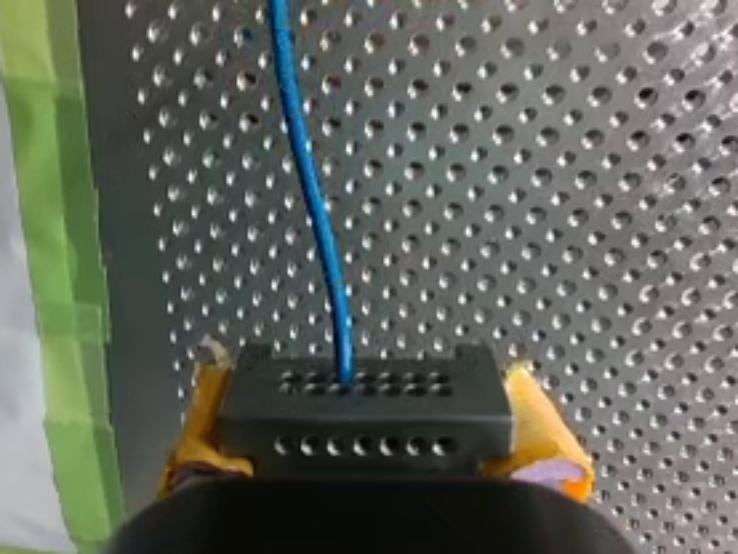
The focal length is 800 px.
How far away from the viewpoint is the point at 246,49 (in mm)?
365

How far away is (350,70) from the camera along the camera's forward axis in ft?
1.201

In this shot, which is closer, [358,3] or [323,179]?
[358,3]

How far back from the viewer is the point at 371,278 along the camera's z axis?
0.421 metres

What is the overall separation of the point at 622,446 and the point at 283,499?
0.411m

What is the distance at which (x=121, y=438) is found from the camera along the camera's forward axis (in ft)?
1.622

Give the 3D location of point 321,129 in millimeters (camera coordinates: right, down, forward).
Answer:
(-23, -70, 381)

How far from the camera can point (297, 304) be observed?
433mm

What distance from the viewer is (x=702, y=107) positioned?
35.9cm

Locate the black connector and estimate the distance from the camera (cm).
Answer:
[363,398], 11.4 cm

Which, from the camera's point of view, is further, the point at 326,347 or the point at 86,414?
the point at 86,414

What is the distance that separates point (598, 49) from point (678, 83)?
0.038 metres

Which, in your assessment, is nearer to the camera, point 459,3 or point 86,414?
point 459,3

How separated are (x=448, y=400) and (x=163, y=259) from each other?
1.101 feet

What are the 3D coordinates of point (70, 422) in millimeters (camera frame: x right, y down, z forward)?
(-184, 90, 492)

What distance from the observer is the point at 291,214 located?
405mm

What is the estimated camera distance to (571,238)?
15.59 inches

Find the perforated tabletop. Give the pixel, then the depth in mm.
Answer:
(648, 211), 385 mm

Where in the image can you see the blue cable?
(310, 195)

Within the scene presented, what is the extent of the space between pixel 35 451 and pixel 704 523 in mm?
413
